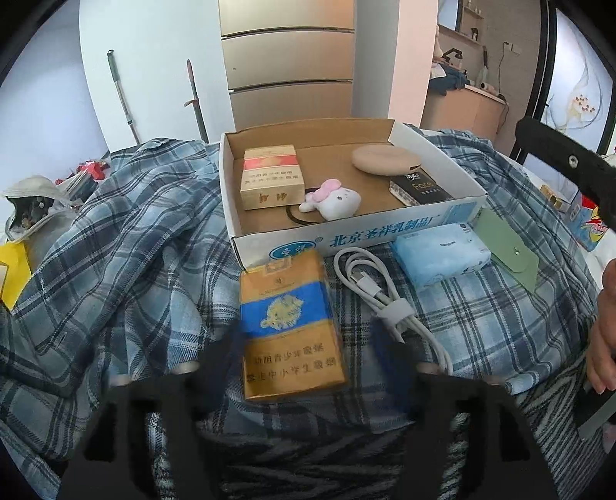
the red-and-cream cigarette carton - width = 0.056 meters.
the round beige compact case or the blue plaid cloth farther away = The round beige compact case.
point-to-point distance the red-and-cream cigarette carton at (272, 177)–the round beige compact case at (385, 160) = 0.118 meters.
